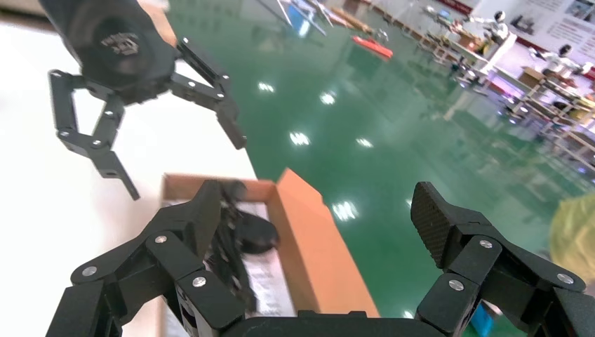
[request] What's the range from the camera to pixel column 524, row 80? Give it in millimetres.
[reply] ~4931 millimetres.
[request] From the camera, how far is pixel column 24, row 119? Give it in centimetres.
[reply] ~46.2 centimetres.
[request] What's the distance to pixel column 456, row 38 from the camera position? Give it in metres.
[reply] ~5.637 metres.
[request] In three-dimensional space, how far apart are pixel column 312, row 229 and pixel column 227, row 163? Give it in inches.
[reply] ~7.8 inches.
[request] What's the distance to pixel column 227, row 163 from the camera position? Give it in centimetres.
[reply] ~55.4 centimetres.
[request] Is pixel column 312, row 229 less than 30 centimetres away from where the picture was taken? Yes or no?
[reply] No.
